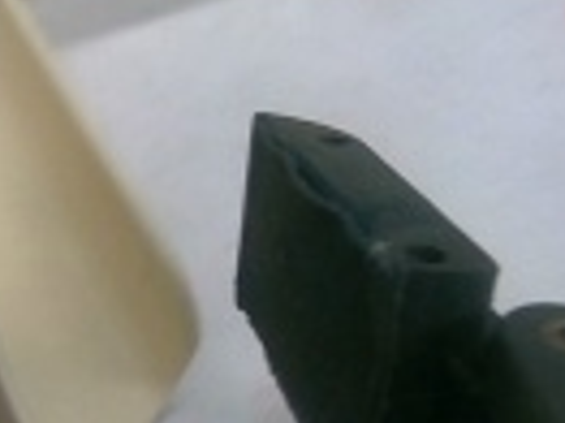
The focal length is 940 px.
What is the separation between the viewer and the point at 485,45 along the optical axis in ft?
0.591

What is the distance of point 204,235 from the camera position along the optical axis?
144mm

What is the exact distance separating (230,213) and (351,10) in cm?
4.8

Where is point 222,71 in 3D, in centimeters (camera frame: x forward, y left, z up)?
(16.0, 1.0, 2.3)

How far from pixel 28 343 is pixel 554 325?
71 mm

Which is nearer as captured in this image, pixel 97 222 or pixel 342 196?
pixel 342 196

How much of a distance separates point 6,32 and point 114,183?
31 mm

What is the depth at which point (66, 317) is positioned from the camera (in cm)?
13.1

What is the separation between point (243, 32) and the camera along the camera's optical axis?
165mm

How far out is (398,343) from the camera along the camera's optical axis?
8.3 cm

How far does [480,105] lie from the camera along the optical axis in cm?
17.3

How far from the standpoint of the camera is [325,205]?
9.3 centimetres

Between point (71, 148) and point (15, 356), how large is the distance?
3.5 centimetres

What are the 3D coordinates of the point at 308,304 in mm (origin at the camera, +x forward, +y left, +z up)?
(96, -2, -9)

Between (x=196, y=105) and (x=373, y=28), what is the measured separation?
0.038m

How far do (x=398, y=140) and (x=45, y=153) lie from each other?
0.192 ft

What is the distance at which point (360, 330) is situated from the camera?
86 mm

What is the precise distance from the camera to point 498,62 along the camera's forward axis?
179mm

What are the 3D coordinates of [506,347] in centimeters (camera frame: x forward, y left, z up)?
(8.2, -1.7, -1.1)

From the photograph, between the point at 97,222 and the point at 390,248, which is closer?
the point at 390,248
